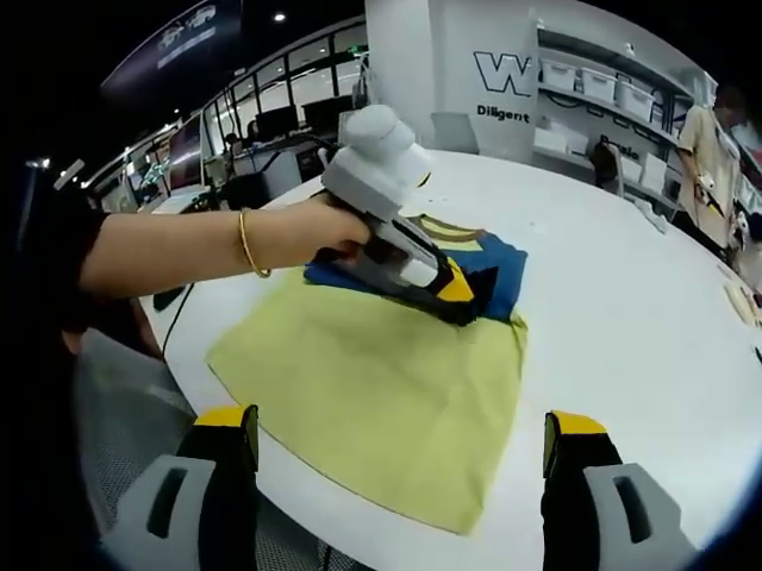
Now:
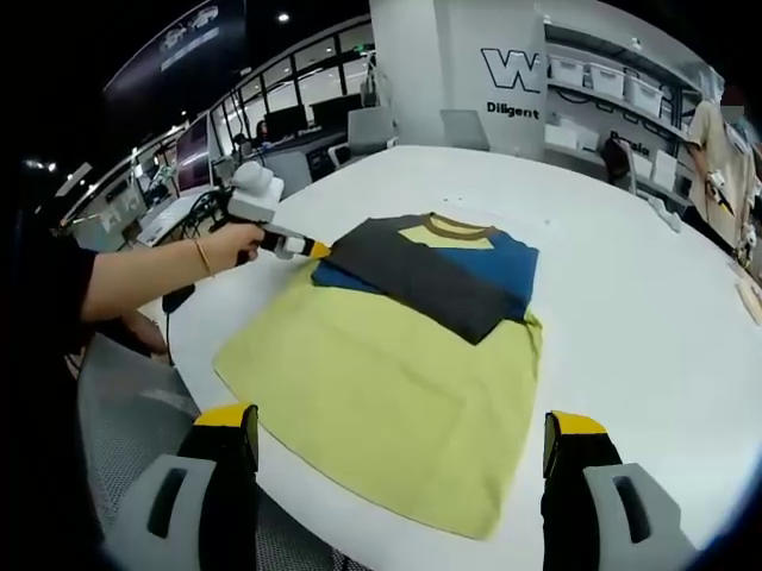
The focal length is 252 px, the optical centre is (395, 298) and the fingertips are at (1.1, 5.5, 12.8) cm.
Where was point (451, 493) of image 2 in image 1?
[436, 488]
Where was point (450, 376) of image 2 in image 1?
[437, 374]
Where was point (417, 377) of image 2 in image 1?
[405, 376]
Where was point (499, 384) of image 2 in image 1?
[484, 383]
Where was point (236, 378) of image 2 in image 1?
[230, 375]
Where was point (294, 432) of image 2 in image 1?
[285, 424]
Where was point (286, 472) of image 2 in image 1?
[276, 466]
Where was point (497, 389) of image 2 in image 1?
[482, 388]
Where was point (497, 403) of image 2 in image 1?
[481, 402]
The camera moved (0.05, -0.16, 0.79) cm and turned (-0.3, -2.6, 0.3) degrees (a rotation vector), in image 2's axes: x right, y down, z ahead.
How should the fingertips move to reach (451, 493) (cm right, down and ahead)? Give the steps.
In image 1: (436, 488)
Lens distortion: too large to triangulate
Depth by eye ≈ 15.8 cm
Right of the camera ≈ 4.6 cm
Down from the camera ≈ 16.2 cm
From the fingertips = (right, down, depth) − fingertips = (4.6, 16.2, 15.8) − (1.1, 5.5, 12.8) = (3.5, 10.7, 3.0) cm
If I closed now, would that point be between the fingertips? no
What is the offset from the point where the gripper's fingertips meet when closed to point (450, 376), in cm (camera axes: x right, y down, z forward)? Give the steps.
In image 1: (437, 374)
Lens distortion: small
With the camera's turn undone = (437, 374) rotated by (0.3, 2.6, -0.3) degrees = (449, 373)
Parallax in y = 373 − 376 = -3 px, too small to triangulate
Depth by eye ≈ 23.8 cm
Right of the camera ≈ 5.5 cm
Down from the camera ≈ 7.8 cm
From the fingertips = (right, down, depth) − fingertips = (5.5, 7.8, 23.8) − (1.1, 5.5, 12.8) = (4.4, 2.3, 11.0) cm
If I closed now, would that point be between the fingertips? no
